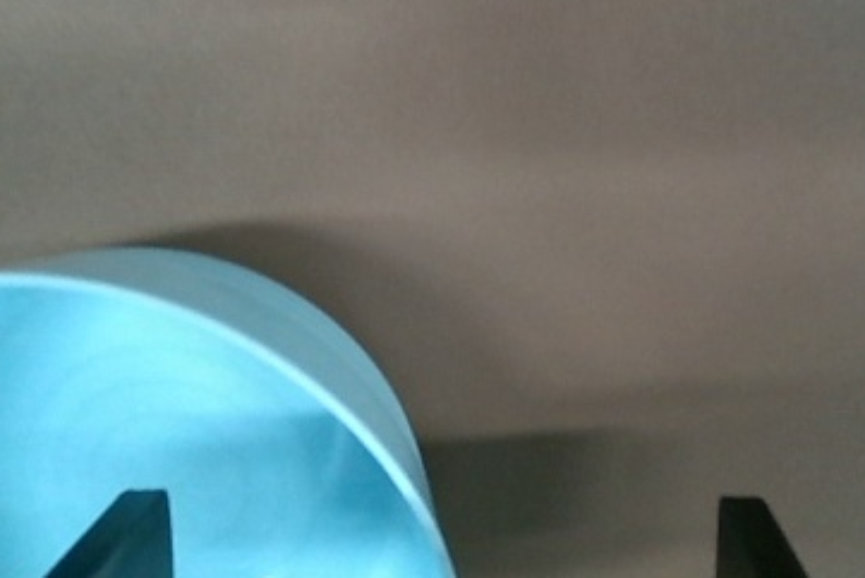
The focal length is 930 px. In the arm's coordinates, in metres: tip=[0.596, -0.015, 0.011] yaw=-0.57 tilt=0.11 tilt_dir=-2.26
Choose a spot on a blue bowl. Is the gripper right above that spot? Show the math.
Blue bowl: pixel (29, 440)
Where the gripper would land: (458, 468)
Offset right in the picture ≈ -0.081 m
Offset up in the picture ≈ 0.008 m
Picture right, in the arm's axes = (cos(yaw), sin(yaw)) = (cos(-0.57), sin(-0.57)) = (0.842, -0.540)
Picture up, in the arm's axes = (-sin(yaw), cos(yaw)) = (0.540, 0.842)
Move = offset right × picture right + offset up × picture up = -0.081 × (0.842, -0.540) + 0.008 × (0.540, 0.842) = (-0.064, 0.050) m
Target = tip + move = (0.596, -0.015) + (-0.064, 0.050) = (0.532, 0.035) m
Distance to move = √((-0.064)² + 0.050²) = 0.081 m
Lined up (within 0.02 m)? 0.081 ≥ 0.02, so no
